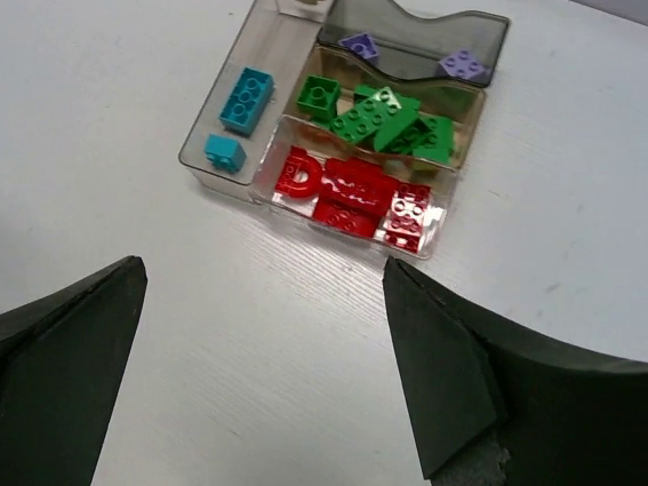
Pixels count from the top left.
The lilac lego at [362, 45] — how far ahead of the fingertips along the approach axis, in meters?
0.341 meters
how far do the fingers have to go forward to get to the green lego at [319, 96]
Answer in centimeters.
27.7 centimeters
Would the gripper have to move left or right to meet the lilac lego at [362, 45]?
Right
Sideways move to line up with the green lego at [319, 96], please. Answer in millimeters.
39 millimeters right
